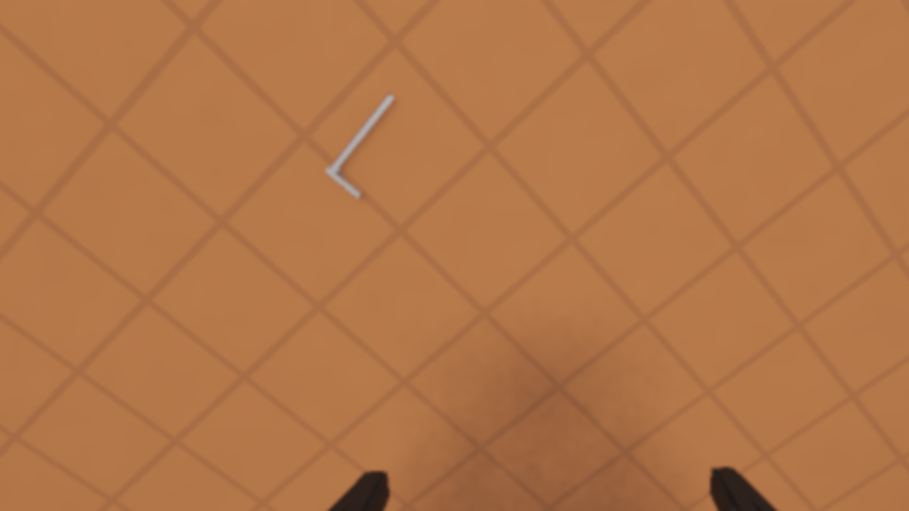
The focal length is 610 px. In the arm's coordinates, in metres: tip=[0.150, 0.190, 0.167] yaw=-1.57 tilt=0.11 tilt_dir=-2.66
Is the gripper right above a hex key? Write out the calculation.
Hex key: pixel (357, 143)
Where the gripper would land: (530, 287)
Error right in the image: about -0.056 m
Error up in the image: about 0.054 m
Image right, in the arm's axes = (cos(yaw), sin(yaw)) = (cos(-1.57), sin(-1.57)) = (0.001, -1.000)
Image up, in the arm's axes = (-sin(yaw), cos(yaw)) = (1.000, 0.001)
Move = error right * image right + error up * image up = -0.056 * (0.001, -1.000) + 0.054 * (1.000, 0.001) = (0.054, 0.056) m
New position = tip + move = (0.150, 0.190) + (0.054, 0.056) = (0.204, 0.246) m
Distance to move = sqrt(0.054^2 + 0.056^2) = 0.078 m
Lined up (within 0.02 m)? 0.078 >= 0.02, so no
